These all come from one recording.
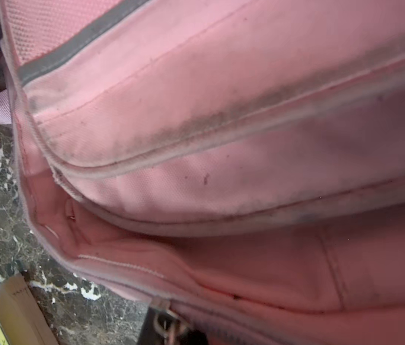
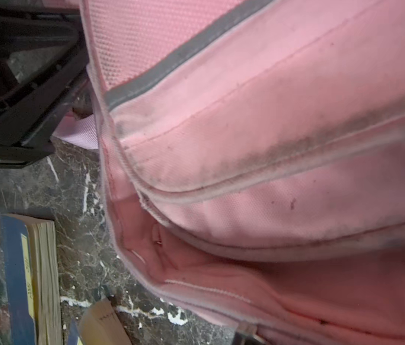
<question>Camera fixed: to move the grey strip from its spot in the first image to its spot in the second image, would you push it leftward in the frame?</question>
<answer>No</answer>
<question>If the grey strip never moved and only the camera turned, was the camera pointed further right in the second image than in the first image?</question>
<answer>No</answer>
